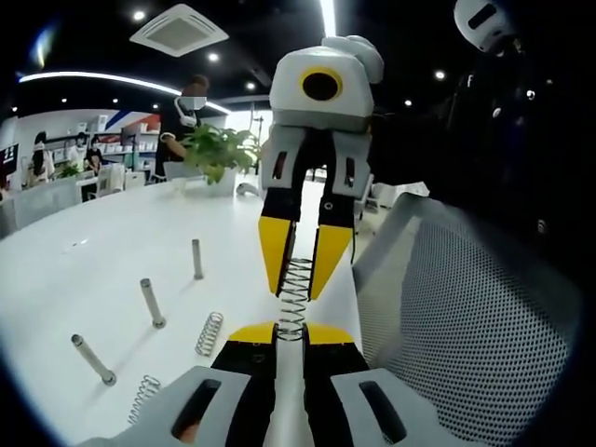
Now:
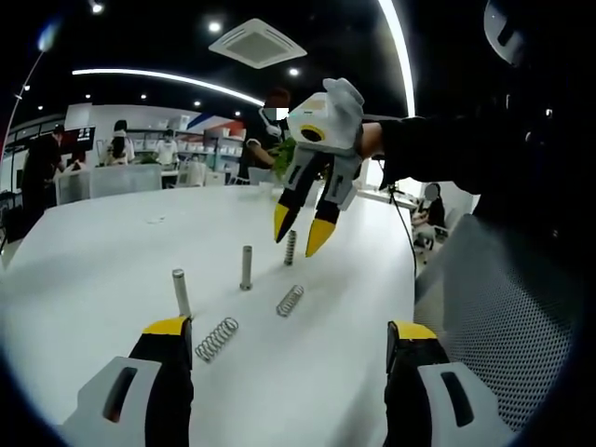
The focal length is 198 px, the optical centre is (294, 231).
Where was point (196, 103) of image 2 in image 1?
[115, 101]
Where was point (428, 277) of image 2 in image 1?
[369, 263]
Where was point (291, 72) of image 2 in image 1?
[210, 57]
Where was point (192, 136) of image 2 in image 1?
[110, 136]
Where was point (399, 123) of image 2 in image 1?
moved
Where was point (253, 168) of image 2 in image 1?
[169, 162]
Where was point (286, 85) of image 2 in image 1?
[204, 71]
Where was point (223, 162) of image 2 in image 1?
[143, 159]
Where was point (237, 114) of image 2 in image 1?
[155, 106]
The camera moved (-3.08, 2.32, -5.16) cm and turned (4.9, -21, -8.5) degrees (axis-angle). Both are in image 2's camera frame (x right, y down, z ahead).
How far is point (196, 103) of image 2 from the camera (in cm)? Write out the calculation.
In image 1: (115, 101)
Lens distortion: too large to triangulate
Estimated depth ≈ 374.7 cm
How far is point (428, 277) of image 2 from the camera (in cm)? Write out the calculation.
In image 1: (369, 263)
Lens distortion: too large to triangulate
Estimated depth ≈ 29.5 cm
